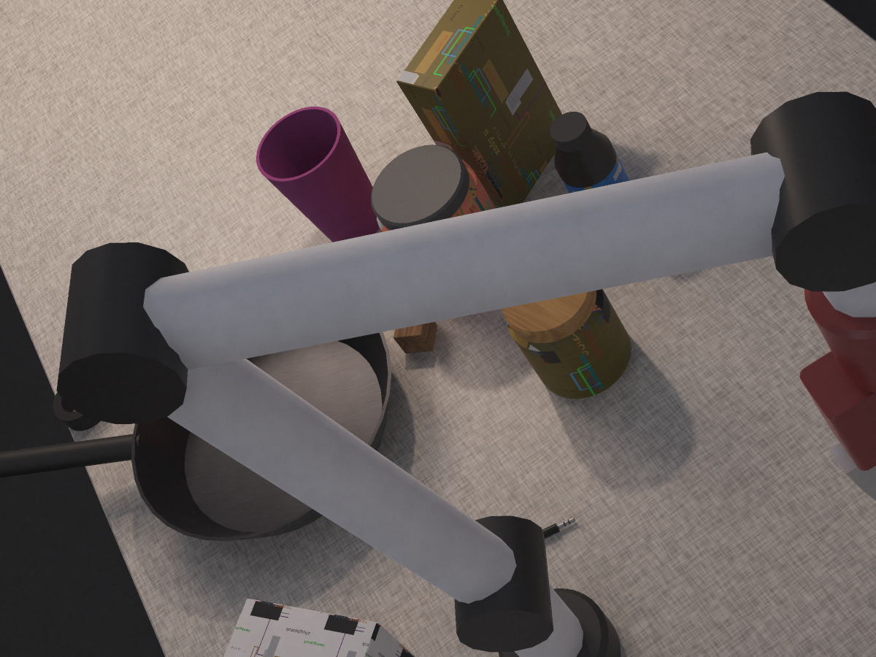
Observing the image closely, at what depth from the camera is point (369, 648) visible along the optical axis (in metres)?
1.042

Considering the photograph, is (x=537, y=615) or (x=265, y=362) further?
(x=265, y=362)

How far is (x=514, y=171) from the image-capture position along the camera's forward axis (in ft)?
4.257

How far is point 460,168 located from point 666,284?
0.187m

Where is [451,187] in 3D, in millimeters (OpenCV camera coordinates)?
(11, -110, 1195)

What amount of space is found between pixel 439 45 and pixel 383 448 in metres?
0.325

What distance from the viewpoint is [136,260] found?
0.733 metres

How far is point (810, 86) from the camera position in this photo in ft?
4.146

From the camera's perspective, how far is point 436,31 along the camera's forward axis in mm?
1226

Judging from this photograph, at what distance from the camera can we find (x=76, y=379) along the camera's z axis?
715 millimetres

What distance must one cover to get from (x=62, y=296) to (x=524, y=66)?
0.528 meters

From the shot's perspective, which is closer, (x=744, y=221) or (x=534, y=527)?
(x=744, y=221)

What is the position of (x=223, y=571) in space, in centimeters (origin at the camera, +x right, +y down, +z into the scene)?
(-17.2, 19.6, 123.3)

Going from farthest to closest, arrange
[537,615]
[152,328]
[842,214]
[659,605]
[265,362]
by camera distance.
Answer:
[265,362], [659,605], [537,615], [152,328], [842,214]

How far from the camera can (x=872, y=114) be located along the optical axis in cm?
67.7

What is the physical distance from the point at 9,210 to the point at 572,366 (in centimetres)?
73.2

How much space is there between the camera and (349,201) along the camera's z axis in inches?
52.18
